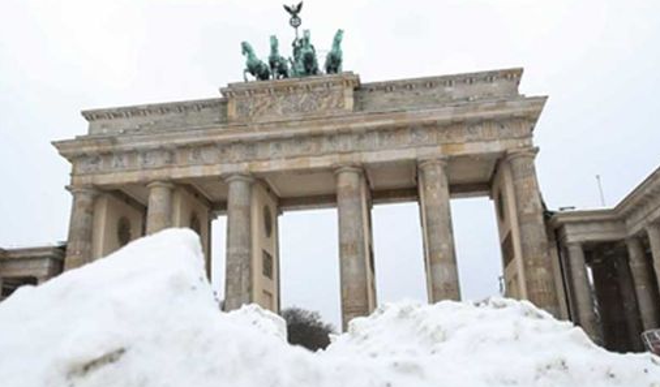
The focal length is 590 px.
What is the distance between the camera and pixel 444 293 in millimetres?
25780

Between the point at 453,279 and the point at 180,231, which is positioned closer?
the point at 180,231

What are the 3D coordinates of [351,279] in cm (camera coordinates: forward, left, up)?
(2665, -96, -386)

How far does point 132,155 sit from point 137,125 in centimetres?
221

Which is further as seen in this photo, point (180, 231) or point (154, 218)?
point (154, 218)

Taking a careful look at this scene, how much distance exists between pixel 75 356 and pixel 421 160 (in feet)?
83.3

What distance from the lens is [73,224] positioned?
29379 mm

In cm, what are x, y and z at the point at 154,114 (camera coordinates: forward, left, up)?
(3145, 947, 429)

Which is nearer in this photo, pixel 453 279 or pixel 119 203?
pixel 453 279

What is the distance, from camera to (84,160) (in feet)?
98.9

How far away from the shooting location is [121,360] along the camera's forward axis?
11.0ft

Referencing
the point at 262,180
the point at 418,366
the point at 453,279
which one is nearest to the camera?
the point at 418,366

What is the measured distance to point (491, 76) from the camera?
97.7 feet

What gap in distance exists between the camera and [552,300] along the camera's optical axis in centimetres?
2552

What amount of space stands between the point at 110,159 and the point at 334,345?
81.0 feet

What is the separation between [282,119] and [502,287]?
1628 centimetres

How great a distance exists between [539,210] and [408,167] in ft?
22.1

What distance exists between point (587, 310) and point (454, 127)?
11.8 metres

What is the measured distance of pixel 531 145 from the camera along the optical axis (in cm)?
2747

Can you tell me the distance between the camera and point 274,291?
32.4 metres

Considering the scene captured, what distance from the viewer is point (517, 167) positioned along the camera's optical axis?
89.8 feet

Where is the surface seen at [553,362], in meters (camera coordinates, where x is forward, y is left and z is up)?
(4.88, -1.81, -1.37)

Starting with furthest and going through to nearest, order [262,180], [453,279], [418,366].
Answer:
[262,180]
[453,279]
[418,366]
